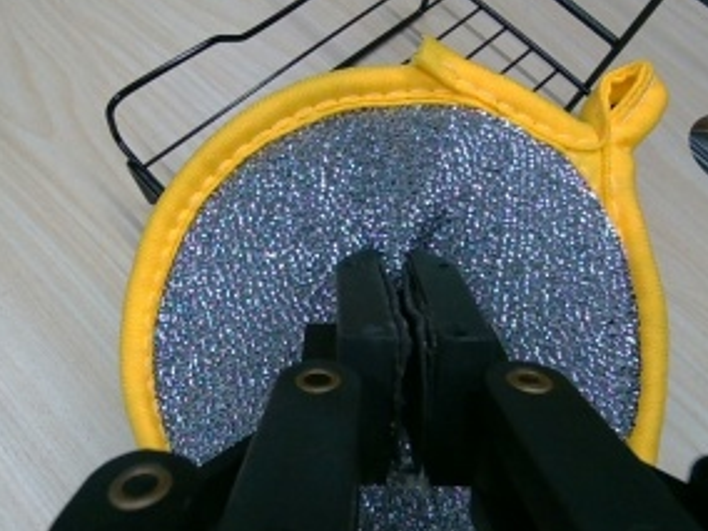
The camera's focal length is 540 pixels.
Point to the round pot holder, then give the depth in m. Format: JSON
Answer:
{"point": [514, 213], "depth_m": 0.12}
